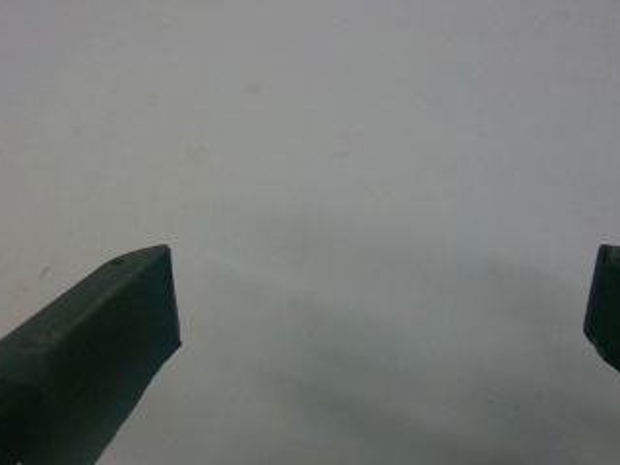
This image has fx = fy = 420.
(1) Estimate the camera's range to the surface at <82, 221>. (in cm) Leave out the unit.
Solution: 17.6
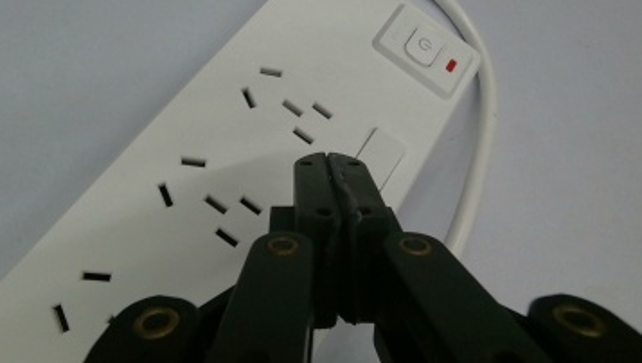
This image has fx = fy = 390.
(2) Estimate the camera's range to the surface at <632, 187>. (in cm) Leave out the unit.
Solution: 21.0
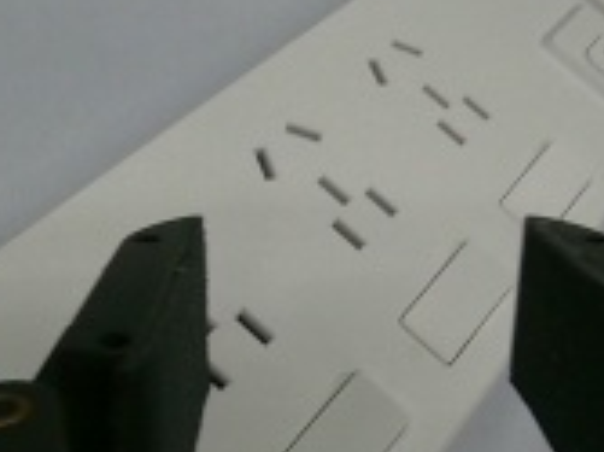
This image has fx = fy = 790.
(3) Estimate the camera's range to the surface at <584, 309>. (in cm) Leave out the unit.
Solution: 9.0
